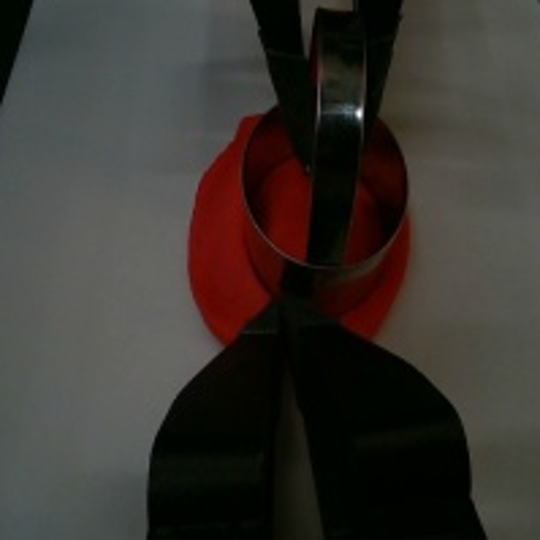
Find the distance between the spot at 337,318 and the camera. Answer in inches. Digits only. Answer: 5.7
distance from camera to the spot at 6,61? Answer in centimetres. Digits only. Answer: 20.0
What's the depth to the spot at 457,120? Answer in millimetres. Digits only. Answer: 192
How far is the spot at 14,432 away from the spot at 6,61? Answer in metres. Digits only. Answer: 0.136
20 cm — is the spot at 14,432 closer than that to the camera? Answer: Yes
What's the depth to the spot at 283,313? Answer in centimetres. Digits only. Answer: 13.5
